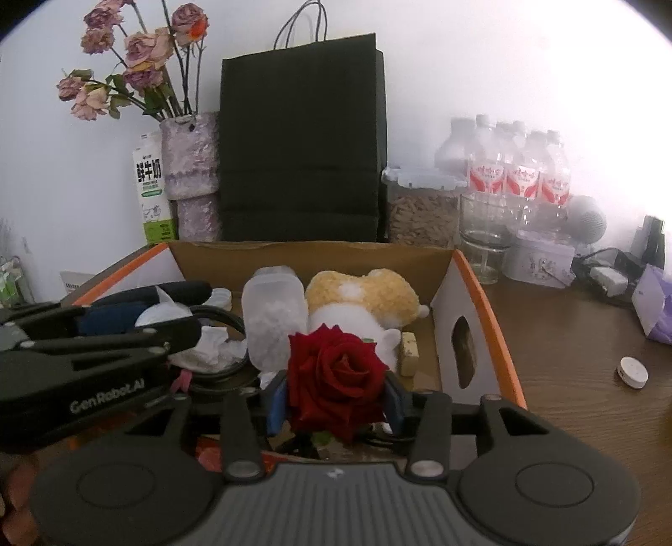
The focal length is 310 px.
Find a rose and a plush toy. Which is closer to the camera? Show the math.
Rose: pixel (334, 370), depth ≈ 12.4 cm
Plush toy: pixel (383, 292), depth ≈ 25.6 cm
Compare the depths: 12.4 < 25.6
Closer: rose
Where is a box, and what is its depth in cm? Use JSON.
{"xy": [465, 359], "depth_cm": 20.2}
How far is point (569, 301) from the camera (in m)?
0.337
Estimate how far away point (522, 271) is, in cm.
38.2
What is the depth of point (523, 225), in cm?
40.8
